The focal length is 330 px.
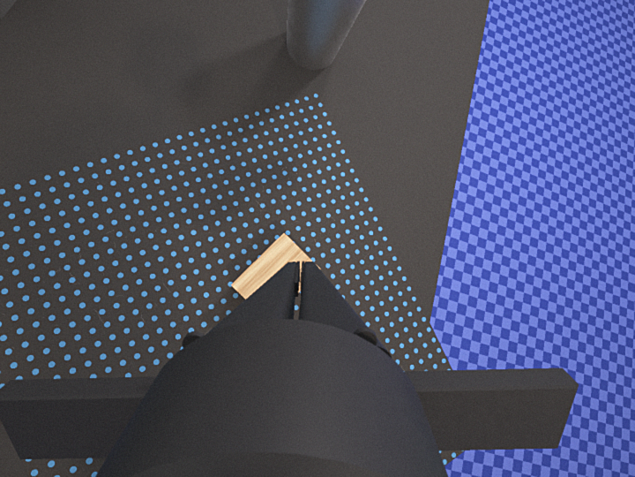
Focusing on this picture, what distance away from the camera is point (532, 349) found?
1.111 metres

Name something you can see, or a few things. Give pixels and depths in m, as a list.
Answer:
- cup (318, 29): 0.277 m
- block (269, 265): 0.257 m

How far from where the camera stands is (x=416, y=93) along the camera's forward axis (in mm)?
356

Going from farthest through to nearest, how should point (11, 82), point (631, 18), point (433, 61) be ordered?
1. point (631, 18)
2. point (433, 61)
3. point (11, 82)

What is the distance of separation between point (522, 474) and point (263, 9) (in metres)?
1.384

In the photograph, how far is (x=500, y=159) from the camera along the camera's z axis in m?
1.227

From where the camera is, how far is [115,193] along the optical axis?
27.0 cm

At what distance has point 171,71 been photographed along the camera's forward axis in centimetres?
30.0

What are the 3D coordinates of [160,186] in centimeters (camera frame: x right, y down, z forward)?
(-13.4, -4.4, 27.9)

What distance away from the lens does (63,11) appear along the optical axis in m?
0.288

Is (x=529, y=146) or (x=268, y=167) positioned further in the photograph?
(x=529, y=146)

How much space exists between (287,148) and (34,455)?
10.78 inches

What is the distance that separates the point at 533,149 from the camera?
1271mm

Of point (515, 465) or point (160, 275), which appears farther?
point (515, 465)

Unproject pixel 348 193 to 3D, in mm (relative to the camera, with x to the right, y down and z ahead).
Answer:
(30, -43, 316)

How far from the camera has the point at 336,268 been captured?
0.300 meters

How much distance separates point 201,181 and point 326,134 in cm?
12.8

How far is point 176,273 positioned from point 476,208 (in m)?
1.136
